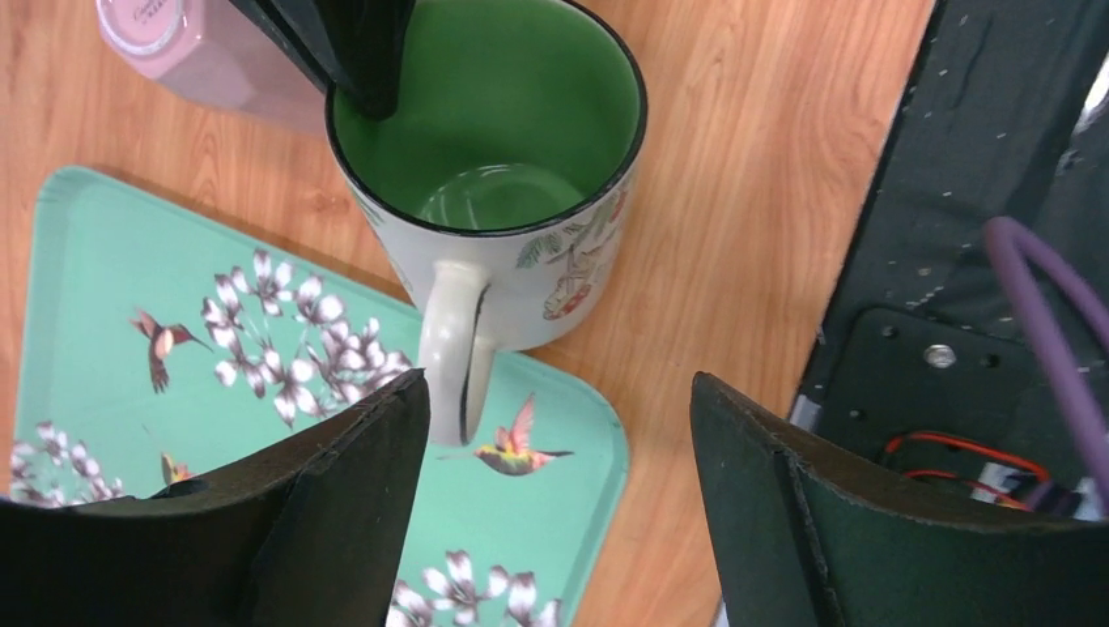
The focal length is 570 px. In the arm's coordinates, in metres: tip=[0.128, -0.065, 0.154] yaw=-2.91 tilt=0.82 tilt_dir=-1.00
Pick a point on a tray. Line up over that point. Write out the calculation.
Tray: at (132, 421)
Going straight down, the gripper lands at: (656, 317)
Offset right in the picture ≈ -0.384 m
Offset up in the picture ≈ -0.099 m
Picture right, in the arm's axes = (cos(yaw), sin(yaw)) = (cos(-2.91), sin(-2.91)) = (-0.973, -0.230)
Picture up, in the arm's axes = (-sin(yaw), cos(yaw)) = (0.230, -0.973)
Move = offset right × picture right + offset up × picture up = -0.384 × (-0.973, -0.230) + (-0.099) × (0.230, -0.973) = (0.351, 0.185) m
Goal = tip + move = (0.128, -0.065) + (0.351, 0.185) = (0.479, 0.120) m
Length of the move = √(0.351² + 0.185²) = 0.397 m
Lined up before moving (within 0.02 m)? 0.397 ≥ 0.02, so no
